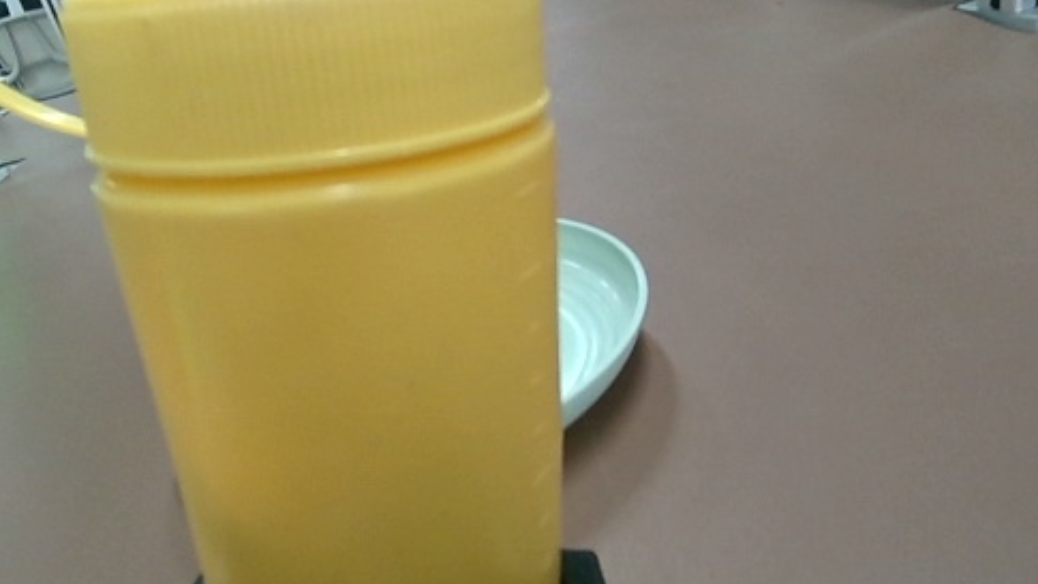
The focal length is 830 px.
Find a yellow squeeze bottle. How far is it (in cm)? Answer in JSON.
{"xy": [326, 180], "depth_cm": 7.7}
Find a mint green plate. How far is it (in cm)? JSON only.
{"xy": [602, 281], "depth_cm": 35.2}
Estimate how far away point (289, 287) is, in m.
0.08
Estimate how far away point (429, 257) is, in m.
0.08
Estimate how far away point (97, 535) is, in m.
0.31
